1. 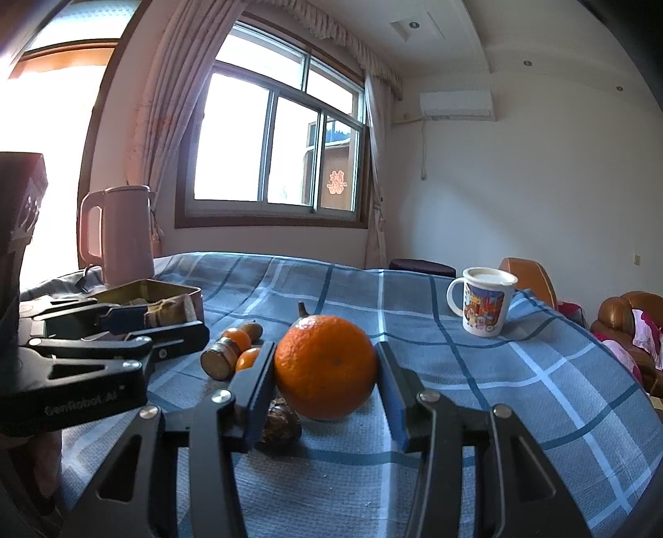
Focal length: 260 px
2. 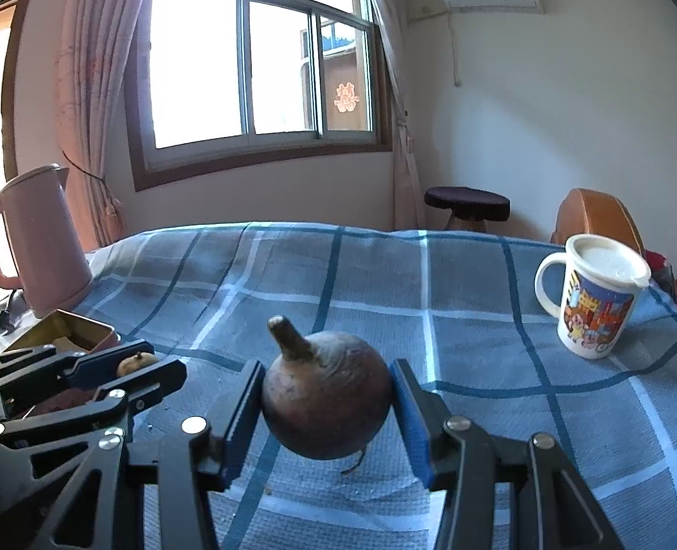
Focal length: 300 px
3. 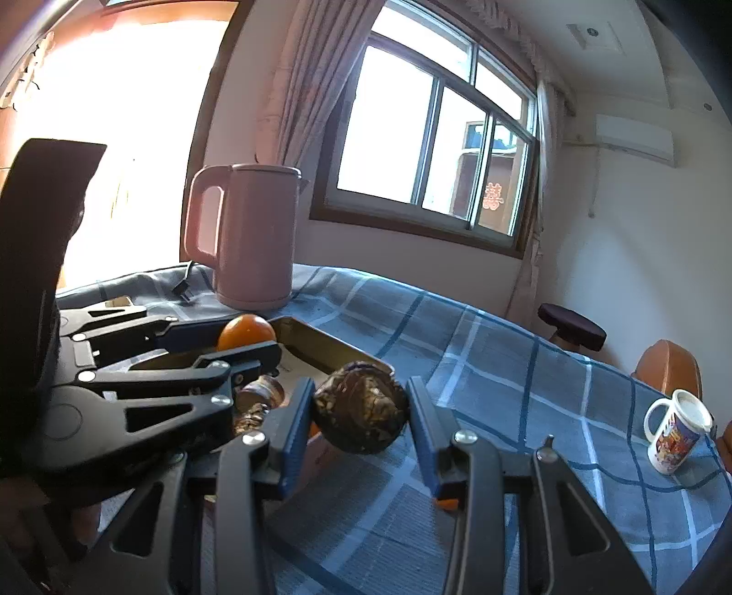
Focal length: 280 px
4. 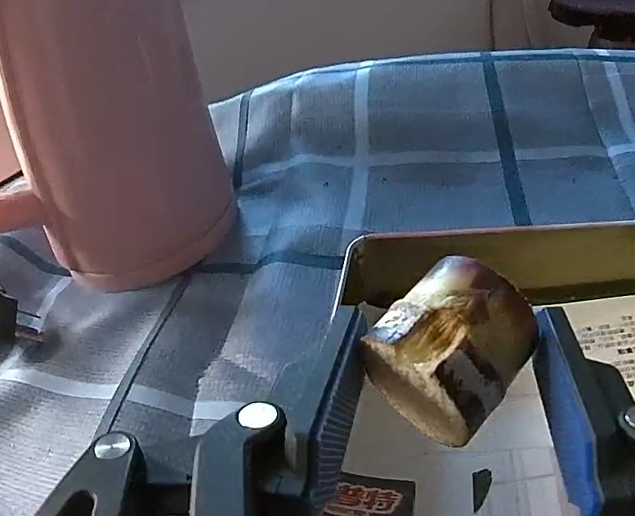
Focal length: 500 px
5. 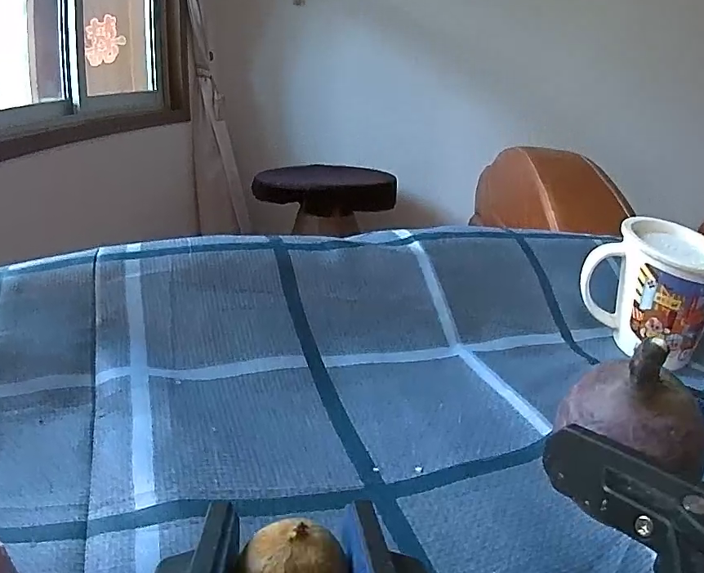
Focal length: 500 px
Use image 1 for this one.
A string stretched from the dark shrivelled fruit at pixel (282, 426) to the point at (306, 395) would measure 0.08 meters.
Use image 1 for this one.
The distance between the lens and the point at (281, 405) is 0.16 meters.
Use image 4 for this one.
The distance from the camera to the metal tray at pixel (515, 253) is 0.21 meters.
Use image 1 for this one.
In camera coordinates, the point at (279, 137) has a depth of 1.60 meters.
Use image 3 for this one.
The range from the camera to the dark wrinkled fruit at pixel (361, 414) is 0.10 meters.
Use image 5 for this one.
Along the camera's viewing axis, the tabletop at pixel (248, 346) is 0.29 meters out.
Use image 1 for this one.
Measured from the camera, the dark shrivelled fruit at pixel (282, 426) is 0.14 meters away.
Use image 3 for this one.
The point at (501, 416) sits 0.27 meters from the camera.
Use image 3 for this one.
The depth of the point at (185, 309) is 0.37 meters.
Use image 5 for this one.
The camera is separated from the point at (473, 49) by 2.16 meters.
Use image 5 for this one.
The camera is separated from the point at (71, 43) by 1.42 meters.
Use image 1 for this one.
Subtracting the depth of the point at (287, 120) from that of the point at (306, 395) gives -1.52 meters.
